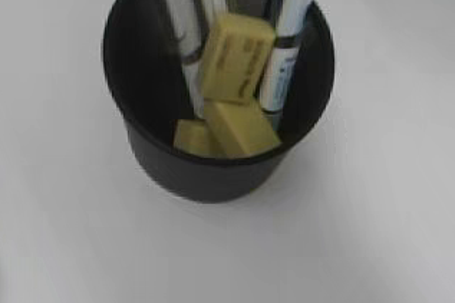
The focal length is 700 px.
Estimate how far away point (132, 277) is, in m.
0.328
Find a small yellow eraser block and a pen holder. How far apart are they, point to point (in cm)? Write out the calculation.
Small yellow eraser block: at (240, 40), depth ≈ 26.0 cm
Pen holder: at (141, 62), depth ≈ 27.0 cm
Offset in the image plane ≈ 3.9 cm
Depth offset = 27.0 - 26.0 = 1.0 cm
Straight-line distance = √(offset in the image plane² + depth offset²) = √(3.9² + 1.0²) = 4.0 cm
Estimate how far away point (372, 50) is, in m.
0.368
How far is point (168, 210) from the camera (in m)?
0.336
